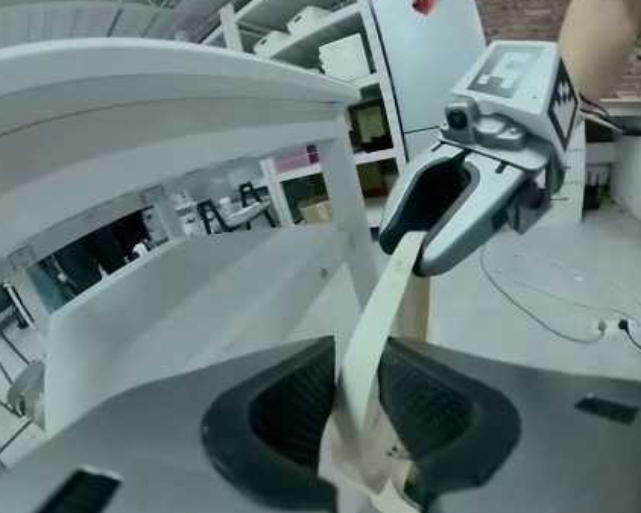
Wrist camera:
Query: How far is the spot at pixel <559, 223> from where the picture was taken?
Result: 36.6 in
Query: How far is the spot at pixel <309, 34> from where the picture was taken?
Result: 38.7 in
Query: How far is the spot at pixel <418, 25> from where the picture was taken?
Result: 29.0 in
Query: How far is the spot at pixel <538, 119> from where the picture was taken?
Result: 3.2 in
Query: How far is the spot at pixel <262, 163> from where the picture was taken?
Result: 63.7 in
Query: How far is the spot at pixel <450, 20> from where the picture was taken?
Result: 25.7 in
